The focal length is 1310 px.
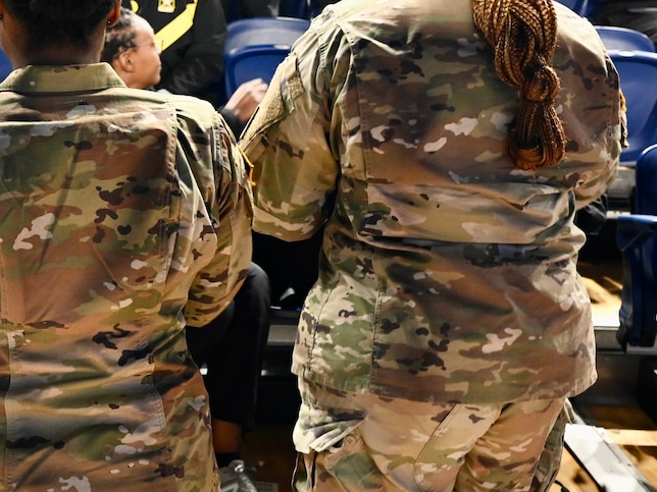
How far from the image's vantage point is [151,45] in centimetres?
280

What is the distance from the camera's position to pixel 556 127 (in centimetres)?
192

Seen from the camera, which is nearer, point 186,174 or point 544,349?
point 186,174

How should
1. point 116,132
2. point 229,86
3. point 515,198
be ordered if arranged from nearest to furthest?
1. point 116,132
2. point 515,198
3. point 229,86

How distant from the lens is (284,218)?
205 centimetres

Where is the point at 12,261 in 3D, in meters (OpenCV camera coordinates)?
(-0.41, 0.02, 1.66)

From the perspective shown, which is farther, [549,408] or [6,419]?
[549,408]

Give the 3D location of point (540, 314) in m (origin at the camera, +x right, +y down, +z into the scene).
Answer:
(0.32, 0.10, 2.04)

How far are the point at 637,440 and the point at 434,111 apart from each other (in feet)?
7.26

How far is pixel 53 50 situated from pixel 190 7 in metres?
2.57

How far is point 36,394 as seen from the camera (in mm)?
1725

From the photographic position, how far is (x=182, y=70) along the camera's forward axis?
4232 mm

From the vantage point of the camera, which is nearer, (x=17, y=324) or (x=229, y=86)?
(x=17, y=324)

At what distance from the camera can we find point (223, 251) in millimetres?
1850

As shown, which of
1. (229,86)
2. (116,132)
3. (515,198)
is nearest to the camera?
(116,132)

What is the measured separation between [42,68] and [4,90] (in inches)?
2.5

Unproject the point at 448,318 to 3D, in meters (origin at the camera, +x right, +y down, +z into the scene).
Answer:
(0.18, 0.11, 1.99)

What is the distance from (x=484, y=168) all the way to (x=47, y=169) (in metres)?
0.67

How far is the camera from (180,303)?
1.81 m

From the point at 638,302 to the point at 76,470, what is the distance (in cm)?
239

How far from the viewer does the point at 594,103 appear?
79.7 inches

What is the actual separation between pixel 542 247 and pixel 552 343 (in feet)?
0.48

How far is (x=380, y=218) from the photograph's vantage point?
78.7 inches
